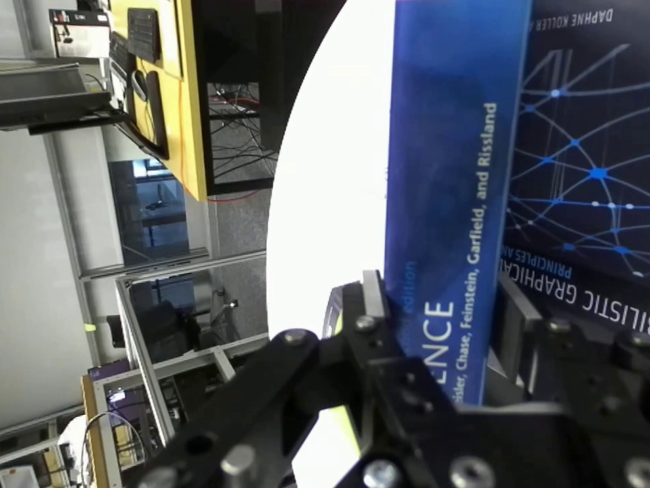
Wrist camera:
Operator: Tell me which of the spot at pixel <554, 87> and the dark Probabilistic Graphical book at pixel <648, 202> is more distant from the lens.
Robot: the spot at pixel <554, 87>
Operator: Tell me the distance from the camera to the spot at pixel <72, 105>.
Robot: 1.21 m
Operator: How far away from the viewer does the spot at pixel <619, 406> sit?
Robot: 0.09 m
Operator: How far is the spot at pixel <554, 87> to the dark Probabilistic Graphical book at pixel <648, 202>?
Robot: 0.08 m
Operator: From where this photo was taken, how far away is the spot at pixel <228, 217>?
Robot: 3.61 m
